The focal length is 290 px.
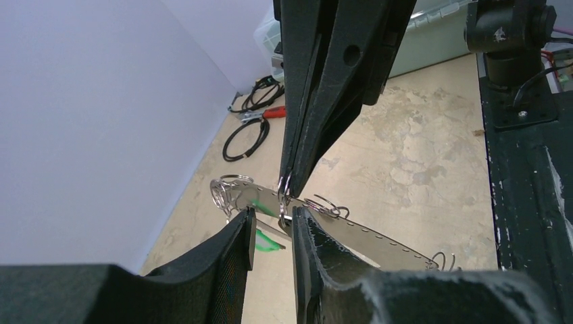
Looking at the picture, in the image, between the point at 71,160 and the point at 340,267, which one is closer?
the point at 340,267

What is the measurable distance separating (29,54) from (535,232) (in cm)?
90.4

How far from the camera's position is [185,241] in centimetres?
65.8

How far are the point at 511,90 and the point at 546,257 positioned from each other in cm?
24.8

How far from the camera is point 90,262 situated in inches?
25.01

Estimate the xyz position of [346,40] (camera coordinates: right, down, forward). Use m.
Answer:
(0.025, -0.056, 0.130)

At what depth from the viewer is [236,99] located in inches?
41.86

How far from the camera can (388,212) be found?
1.408 feet

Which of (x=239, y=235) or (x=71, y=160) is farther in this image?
(x=71, y=160)

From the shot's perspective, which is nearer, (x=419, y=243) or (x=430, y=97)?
(x=419, y=243)

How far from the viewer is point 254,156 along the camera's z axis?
0.719 metres

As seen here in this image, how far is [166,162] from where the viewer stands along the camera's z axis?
808 mm

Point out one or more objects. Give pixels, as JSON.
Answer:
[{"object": "green-headed key", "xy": [268, 243]}]

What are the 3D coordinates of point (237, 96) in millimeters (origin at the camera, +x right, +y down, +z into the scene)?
(-198, -252, 1069)

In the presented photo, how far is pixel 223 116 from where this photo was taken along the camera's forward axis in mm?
1007

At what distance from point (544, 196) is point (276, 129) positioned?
0.545m

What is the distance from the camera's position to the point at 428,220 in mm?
390

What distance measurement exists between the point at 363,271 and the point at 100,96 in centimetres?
80.1
